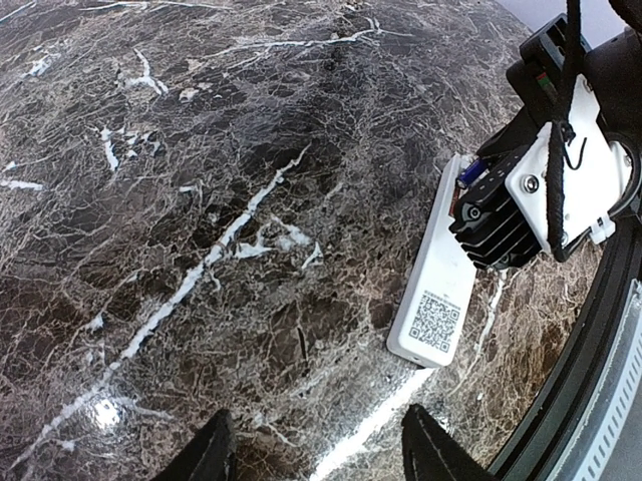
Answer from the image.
farther from viewpoint the point at (344,177) vs the point at (291,412): point at (344,177)
closest between the point at (156,276) and the point at (452,106): point at (156,276)
nearest pick (the point at (394,108), the point at (386,316)): point at (386,316)
sensor-to-point at (371,331) distance (metres): 0.189
